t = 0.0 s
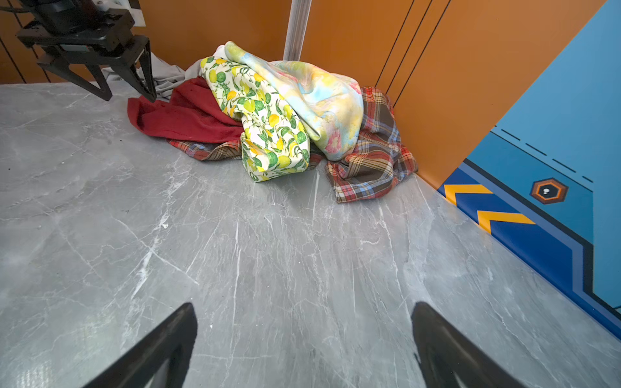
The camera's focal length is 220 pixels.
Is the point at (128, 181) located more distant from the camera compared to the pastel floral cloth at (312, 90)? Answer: No
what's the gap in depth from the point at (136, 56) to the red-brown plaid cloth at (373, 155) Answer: ~15.1 centimeters
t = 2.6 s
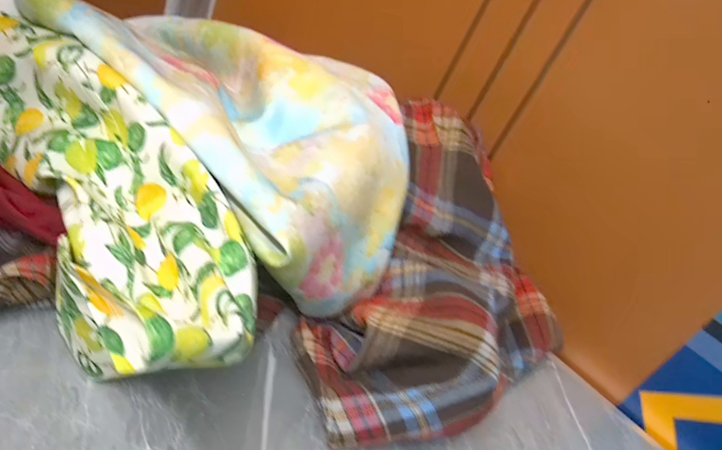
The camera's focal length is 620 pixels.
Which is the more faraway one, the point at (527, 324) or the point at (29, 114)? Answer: The point at (527, 324)
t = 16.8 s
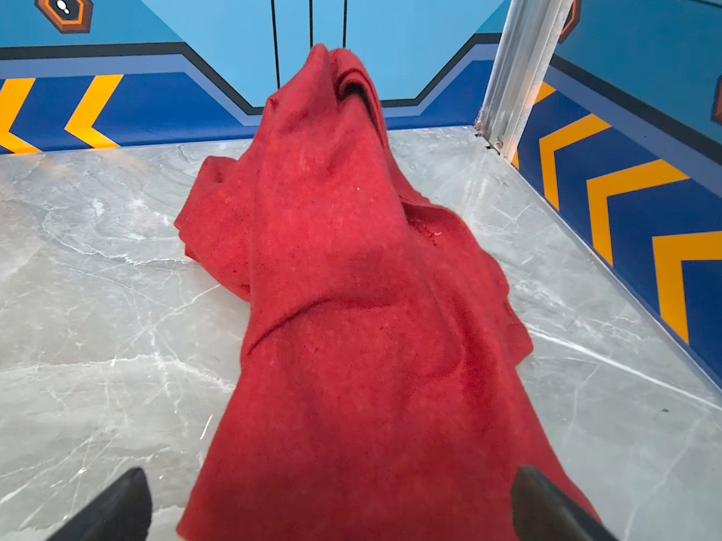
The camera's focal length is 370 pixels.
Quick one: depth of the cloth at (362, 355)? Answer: ~14.2 centimeters
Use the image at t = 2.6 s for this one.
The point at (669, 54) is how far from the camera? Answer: ~54.0 centimeters
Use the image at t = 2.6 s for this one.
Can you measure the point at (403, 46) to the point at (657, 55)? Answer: ~20.8 centimeters
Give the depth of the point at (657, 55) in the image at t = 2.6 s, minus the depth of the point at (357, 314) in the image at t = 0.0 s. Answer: 26.4 centimeters
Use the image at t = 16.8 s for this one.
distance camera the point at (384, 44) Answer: ~40.5 centimeters
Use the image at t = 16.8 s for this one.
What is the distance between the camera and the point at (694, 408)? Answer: ~21.5 centimeters
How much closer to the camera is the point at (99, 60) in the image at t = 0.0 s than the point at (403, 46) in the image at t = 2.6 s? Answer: 41.4 centimeters
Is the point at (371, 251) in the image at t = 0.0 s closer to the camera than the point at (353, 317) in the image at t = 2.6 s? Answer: Yes
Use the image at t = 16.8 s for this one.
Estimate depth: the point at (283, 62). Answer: ~38.9 centimeters
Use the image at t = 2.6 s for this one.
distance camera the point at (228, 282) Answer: ~33.1 centimeters
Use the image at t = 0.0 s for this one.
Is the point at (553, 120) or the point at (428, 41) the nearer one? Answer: The point at (553, 120)
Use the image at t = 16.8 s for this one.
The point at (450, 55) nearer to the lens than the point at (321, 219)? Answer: No
